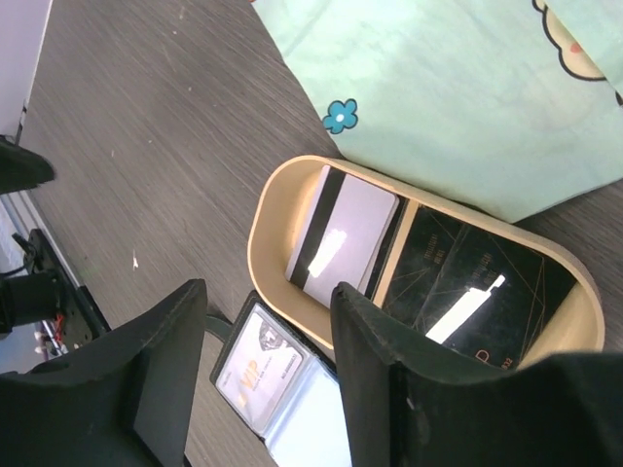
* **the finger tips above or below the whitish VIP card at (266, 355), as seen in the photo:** above
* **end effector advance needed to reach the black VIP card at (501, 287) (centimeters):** 3.6
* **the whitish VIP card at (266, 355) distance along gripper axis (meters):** 0.058
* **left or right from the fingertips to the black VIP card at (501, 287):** right
